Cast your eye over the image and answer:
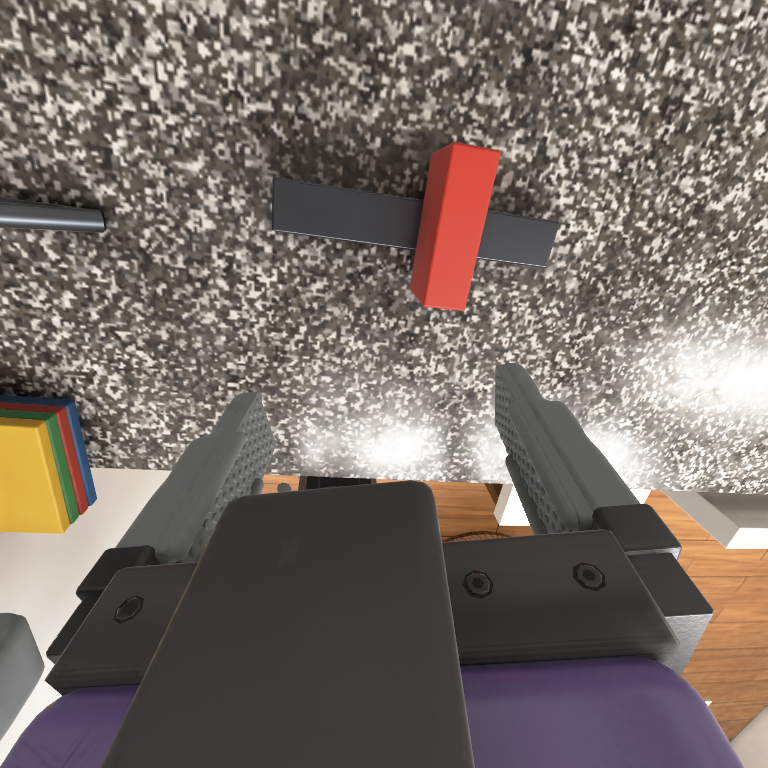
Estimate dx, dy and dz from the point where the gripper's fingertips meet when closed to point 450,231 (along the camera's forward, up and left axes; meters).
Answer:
(0.078, 0.105, -0.044)

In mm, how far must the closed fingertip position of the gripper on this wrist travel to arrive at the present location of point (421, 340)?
215

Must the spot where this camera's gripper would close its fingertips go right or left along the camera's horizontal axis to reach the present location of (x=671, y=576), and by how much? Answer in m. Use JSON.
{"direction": "right", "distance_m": 0.055}

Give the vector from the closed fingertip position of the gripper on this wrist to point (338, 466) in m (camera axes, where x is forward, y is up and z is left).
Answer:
(0.259, -0.081, 0.048)

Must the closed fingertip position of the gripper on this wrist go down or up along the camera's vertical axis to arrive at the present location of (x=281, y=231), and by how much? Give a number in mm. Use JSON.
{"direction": "up", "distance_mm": 122}

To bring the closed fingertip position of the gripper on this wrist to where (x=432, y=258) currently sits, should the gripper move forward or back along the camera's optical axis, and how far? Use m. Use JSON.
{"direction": "forward", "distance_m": 0.085}

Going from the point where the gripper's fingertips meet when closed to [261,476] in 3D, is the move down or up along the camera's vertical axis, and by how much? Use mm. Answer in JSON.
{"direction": "down", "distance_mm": 27}

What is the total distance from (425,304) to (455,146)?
9.2 centimetres

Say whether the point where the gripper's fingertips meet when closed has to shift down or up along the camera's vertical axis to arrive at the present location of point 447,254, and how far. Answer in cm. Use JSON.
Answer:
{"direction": "up", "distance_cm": 9.2}

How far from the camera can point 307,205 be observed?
273mm

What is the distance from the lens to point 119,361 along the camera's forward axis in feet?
1.120

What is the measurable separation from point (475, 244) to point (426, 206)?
0.053m

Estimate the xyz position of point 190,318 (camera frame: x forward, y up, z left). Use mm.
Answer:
(332, 57, 170)

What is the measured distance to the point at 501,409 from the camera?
142 millimetres

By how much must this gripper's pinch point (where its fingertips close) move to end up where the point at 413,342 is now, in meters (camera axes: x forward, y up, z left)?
(0.206, 0.049, -0.030)

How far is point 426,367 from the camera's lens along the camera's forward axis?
0.377 meters

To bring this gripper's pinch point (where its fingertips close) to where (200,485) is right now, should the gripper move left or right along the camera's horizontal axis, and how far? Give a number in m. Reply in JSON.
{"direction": "left", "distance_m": 0.050}

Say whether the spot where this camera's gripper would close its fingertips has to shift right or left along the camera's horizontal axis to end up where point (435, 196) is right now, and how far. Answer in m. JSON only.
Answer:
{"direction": "right", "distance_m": 0.035}

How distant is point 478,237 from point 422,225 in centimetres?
5.3

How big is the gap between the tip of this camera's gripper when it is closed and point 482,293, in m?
0.233
